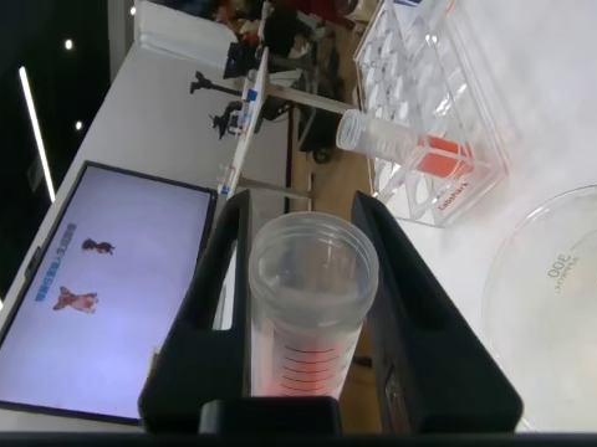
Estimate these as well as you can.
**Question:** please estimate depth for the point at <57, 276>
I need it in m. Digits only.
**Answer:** 2.662

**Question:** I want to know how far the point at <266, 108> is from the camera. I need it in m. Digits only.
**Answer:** 3.356

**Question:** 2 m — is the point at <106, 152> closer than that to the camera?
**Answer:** Nope

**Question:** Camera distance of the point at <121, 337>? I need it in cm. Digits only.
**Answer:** 262.1

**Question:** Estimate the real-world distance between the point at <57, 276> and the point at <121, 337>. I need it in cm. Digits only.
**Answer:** 62.2

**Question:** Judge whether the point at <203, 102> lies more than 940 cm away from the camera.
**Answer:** Nope

